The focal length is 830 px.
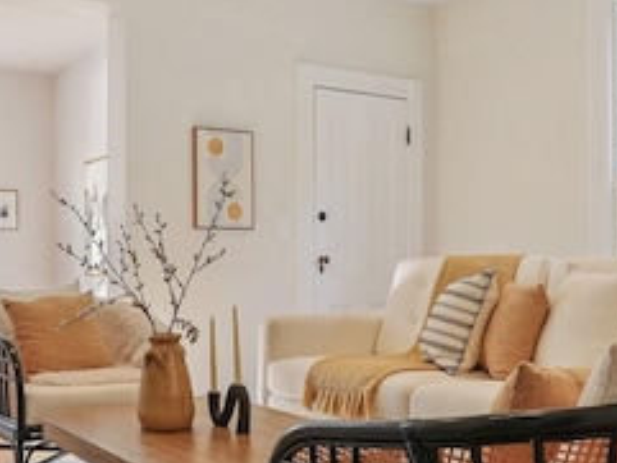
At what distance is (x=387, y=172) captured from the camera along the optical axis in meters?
5.84

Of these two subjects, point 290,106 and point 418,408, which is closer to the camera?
point 418,408

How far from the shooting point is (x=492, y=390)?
3.00 metres

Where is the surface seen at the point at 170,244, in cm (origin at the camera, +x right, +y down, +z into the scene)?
(-82, 8, 483)

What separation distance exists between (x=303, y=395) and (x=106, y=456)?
1.51 meters

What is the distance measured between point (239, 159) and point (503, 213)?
177 centimetres

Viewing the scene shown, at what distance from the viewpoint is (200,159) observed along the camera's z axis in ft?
16.3

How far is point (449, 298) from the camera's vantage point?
357cm

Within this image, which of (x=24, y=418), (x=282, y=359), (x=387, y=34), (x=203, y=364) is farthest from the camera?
(x=387, y=34)

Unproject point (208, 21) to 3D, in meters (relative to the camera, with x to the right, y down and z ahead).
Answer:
(-0.61, -1.25, 5.10)

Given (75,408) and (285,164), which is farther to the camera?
(285,164)

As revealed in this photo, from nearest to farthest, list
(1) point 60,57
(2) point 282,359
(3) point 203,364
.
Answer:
(2) point 282,359
(3) point 203,364
(1) point 60,57

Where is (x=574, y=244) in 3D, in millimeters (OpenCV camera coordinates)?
(1581, 91, 5152)

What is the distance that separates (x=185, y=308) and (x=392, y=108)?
2.10 m

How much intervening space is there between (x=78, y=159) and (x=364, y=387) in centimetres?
499

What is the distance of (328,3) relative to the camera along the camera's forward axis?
18.5 ft

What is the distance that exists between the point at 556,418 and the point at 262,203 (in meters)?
4.28

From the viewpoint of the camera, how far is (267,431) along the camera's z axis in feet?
8.04

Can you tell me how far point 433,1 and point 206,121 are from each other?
200 centimetres

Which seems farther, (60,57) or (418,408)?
(60,57)

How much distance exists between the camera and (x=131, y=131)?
15.6 feet

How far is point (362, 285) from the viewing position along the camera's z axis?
5.71 meters

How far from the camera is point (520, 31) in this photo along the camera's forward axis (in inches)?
218
